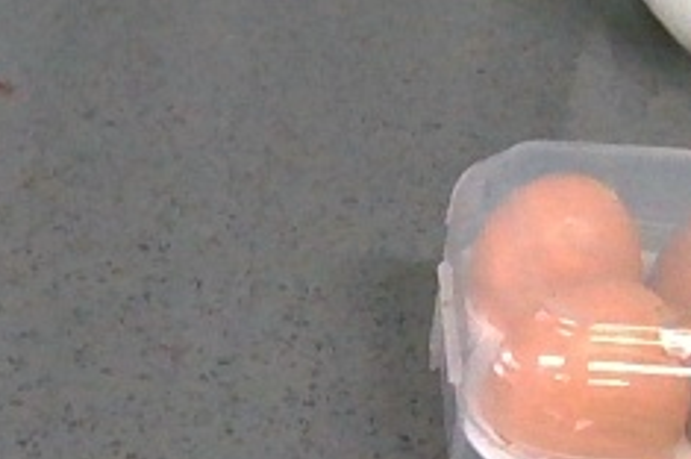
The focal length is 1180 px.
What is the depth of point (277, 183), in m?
0.40
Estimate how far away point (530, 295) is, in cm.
25.6
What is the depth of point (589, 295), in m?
0.24
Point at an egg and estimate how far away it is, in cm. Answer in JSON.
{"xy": [560, 230], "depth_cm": 27.0}
